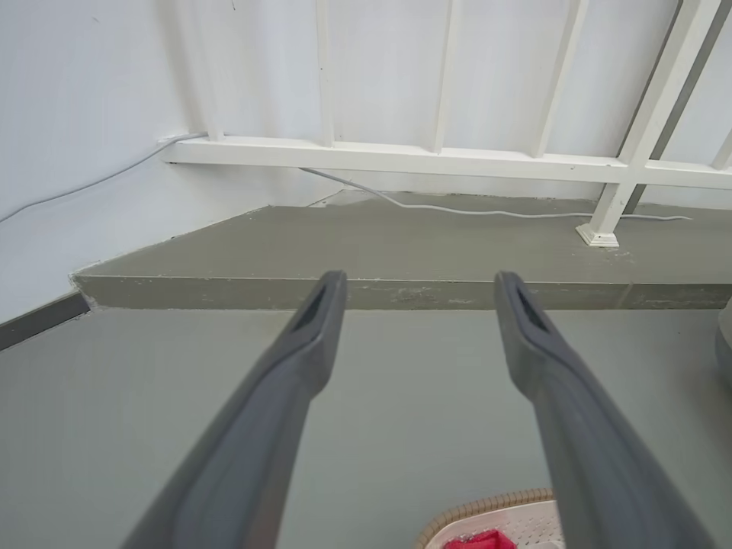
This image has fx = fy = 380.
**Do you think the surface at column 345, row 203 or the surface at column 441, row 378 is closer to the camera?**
the surface at column 441, row 378

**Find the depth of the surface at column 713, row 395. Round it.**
about 56 cm

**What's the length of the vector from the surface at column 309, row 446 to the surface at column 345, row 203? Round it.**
about 53 cm

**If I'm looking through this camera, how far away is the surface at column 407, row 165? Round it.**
about 66 cm

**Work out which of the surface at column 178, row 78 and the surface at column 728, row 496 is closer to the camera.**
the surface at column 728, row 496

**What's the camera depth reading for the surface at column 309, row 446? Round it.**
about 52 cm

